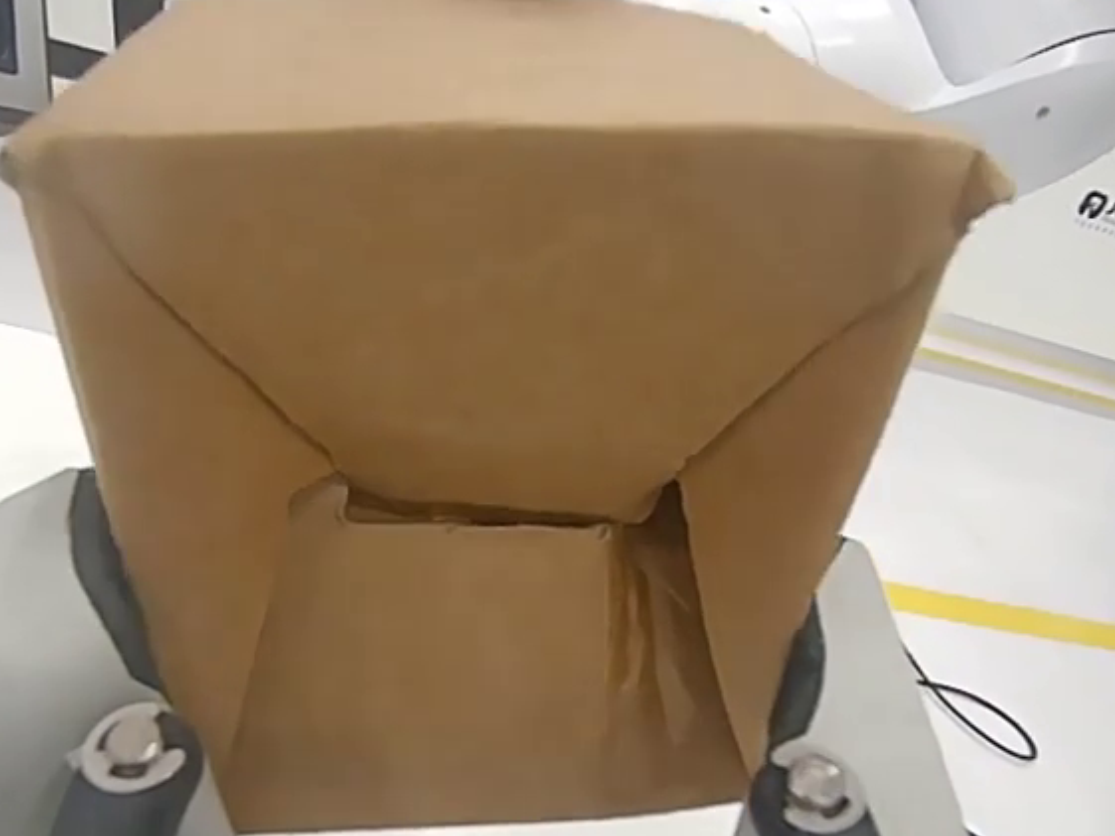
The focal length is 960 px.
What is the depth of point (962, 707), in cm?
162.6
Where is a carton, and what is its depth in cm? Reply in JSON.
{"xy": [477, 282], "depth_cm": 7.8}
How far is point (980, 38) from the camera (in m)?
0.359
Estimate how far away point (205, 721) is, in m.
0.103
